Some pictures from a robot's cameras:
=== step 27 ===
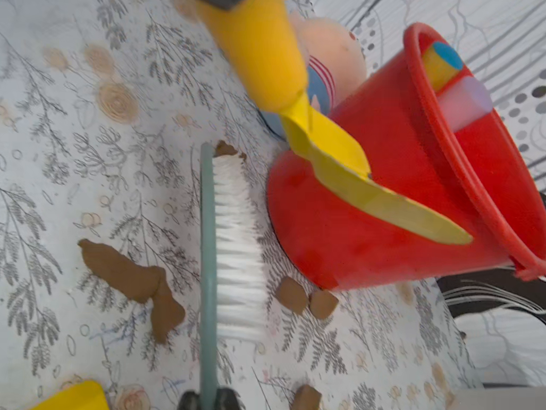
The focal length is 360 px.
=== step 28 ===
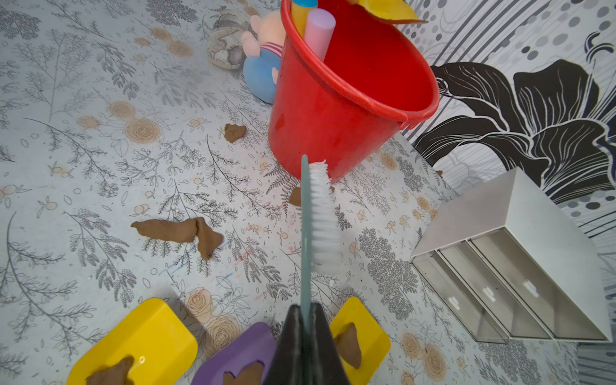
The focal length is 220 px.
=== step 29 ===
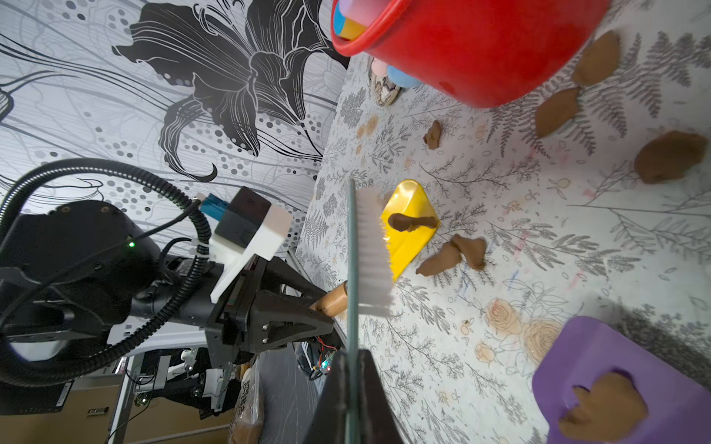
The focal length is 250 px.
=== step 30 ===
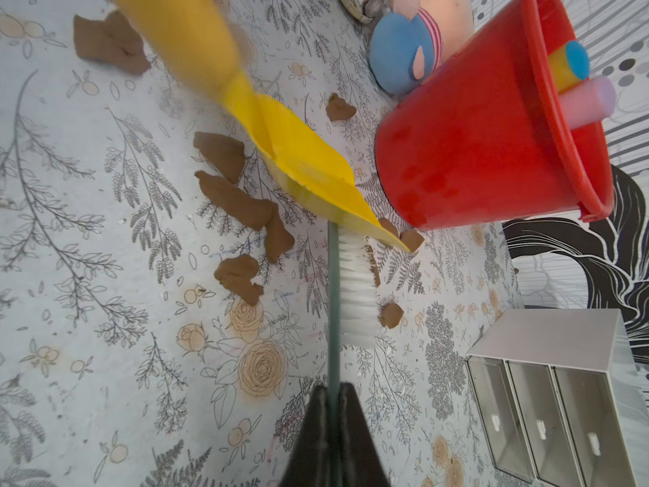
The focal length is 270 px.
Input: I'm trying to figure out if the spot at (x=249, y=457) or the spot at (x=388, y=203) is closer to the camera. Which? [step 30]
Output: The spot at (x=249, y=457).
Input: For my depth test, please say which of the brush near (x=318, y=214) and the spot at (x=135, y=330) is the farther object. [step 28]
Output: The spot at (x=135, y=330).
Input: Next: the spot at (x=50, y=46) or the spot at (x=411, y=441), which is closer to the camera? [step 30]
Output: The spot at (x=50, y=46).
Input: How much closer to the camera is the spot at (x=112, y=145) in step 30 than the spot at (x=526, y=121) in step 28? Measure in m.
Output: 0.233 m.
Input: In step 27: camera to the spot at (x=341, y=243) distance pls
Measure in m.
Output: 0.336 m.
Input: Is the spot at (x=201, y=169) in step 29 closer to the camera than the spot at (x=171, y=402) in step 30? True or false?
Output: False.
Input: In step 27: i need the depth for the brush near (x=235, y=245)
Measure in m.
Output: 0.117 m.
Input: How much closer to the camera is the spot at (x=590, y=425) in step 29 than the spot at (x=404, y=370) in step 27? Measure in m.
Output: 0.289 m.
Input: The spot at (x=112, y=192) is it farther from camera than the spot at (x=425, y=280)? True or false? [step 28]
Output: False.
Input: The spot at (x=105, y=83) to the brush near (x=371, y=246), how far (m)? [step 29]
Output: 0.710 m.
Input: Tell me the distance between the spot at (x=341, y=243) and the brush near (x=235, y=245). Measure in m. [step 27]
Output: 0.231 m.
